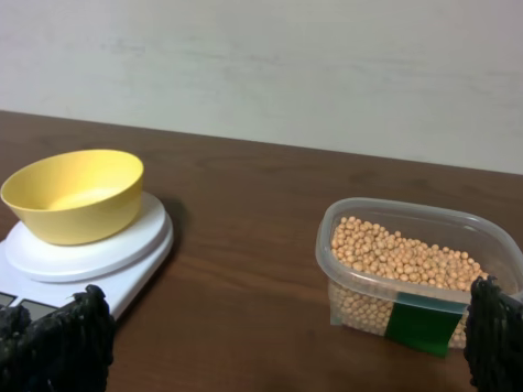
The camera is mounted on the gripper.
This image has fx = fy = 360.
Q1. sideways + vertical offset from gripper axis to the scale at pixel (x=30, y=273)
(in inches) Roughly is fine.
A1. Aligning the claw with the scale at pixel (x=30, y=273) in the gripper's own frame takes 8 inches left and 4 inches down.

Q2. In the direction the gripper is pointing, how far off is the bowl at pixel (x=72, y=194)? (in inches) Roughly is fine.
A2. The gripper's remaining advance to be level with the bowl at pixel (x=72, y=194) is 11 inches.

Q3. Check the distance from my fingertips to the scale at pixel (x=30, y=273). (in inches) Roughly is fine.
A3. From the fingertips, the distance to the scale comes to 12 inches.

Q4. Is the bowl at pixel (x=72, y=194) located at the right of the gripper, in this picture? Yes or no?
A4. No.

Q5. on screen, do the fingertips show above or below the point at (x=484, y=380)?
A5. The fingertips appear above the point at (x=484, y=380) in the image.

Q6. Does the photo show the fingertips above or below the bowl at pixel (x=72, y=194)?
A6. The fingertips appear below the bowl at pixel (x=72, y=194) in the photo.

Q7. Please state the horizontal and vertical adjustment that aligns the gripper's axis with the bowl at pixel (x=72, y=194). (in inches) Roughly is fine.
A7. Aligning the claw with the bowl at pixel (x=72, y=194) in gripper coordinates takes 9 inches left and 3 inches down.

